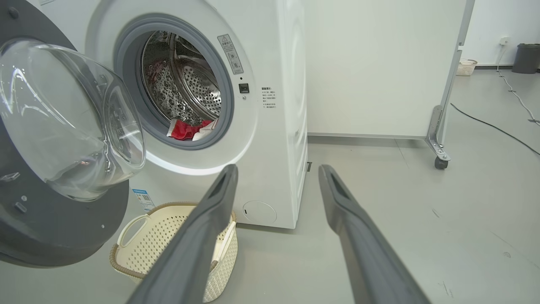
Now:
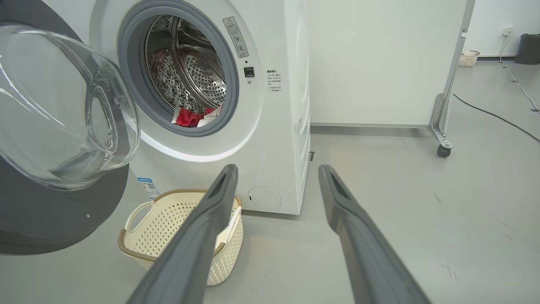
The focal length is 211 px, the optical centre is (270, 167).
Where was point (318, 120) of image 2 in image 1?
[315, 129]
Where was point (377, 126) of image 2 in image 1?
[375, 136]
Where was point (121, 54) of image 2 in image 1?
[117, 65]
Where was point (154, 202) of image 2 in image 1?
[148, 215]
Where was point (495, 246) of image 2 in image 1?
[493, 263]
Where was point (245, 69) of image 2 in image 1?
[240, 85]
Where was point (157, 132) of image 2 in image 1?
[152, 145]
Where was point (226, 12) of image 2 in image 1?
[221, 30]
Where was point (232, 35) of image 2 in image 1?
[227, 52]
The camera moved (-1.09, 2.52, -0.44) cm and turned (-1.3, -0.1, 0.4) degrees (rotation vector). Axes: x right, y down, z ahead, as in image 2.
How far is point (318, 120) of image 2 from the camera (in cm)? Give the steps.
Same point in image 1: (315, 129)
Lens distortion: small
Without the rotation = (315, 129) rotated by (1.3, 0.1, -0.4) degrees = (315, 124)
Disparity in y = 124 - 120 = 4 px, too small to triangulate
Depth ≈ 109.1 cm
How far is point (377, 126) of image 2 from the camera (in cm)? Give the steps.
Same point in image 1: (375, 136)
Lens distortion: small
Without the rotation = (375, 136) rotated by (1.3, 0.1, -0.4) degrees = (376, 130)
Disparity in y = 130 - 126 = 4 px, too small to triangulate
Depth ≈ 105.1 cm
